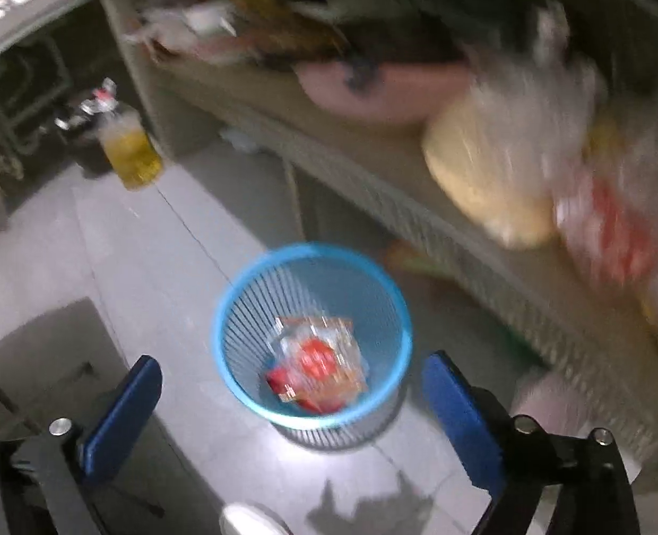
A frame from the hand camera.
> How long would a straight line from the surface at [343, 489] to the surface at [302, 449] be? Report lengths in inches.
Around 4.1 inches.
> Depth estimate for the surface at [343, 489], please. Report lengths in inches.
Around 18.1 inches.
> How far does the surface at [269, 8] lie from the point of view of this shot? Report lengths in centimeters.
Around 35.4 centimeters.
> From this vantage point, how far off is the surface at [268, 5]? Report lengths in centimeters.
Around 35.4 centimeters.
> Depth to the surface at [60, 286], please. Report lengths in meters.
Around 0.737 meters.
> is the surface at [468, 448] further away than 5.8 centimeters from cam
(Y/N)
Y.
